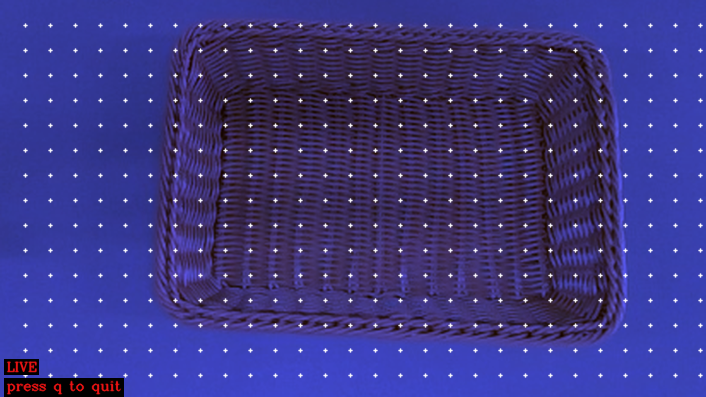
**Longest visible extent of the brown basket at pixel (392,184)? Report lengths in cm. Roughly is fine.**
I'd say 34 cm.

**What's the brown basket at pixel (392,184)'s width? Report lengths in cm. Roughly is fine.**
About 23 cm across.

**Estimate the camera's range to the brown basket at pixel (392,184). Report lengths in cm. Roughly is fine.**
55 cm or so.

